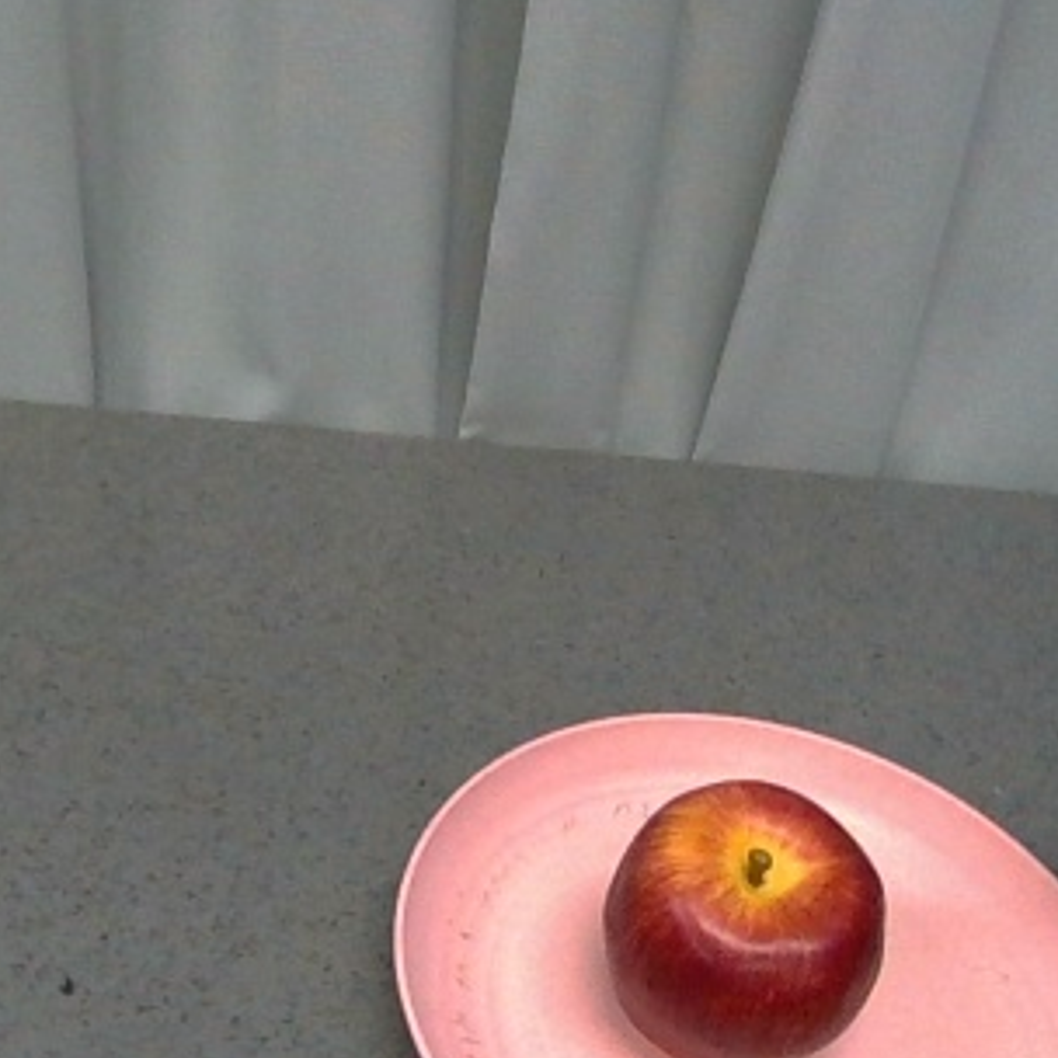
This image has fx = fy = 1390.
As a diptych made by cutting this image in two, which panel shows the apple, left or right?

right

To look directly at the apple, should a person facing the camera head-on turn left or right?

left

